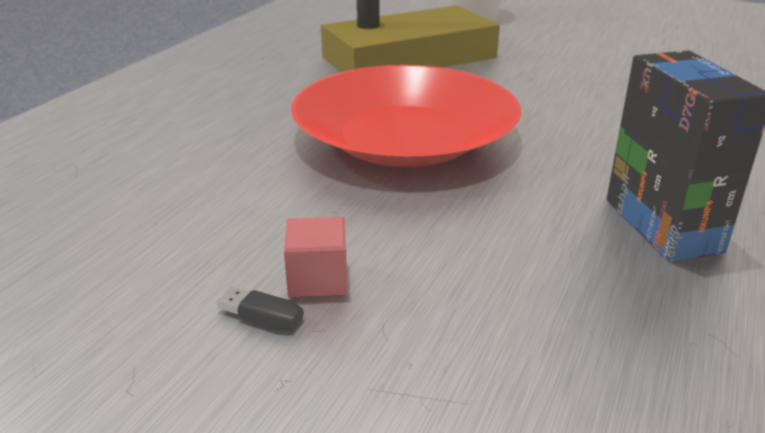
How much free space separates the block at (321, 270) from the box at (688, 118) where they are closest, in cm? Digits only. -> 16
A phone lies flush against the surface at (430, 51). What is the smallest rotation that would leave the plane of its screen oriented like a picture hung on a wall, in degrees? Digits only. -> 0
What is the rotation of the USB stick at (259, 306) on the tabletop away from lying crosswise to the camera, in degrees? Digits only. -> 24
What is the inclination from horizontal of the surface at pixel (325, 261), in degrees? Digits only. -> 90
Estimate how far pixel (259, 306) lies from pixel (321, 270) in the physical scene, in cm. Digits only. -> 3
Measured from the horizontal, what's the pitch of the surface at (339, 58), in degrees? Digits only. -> 90
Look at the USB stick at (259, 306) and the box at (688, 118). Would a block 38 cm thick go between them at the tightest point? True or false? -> false
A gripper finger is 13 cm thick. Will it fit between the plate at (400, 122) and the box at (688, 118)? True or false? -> false
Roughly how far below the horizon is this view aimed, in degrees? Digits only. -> 32
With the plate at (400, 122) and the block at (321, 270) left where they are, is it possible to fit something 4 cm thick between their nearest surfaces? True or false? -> true
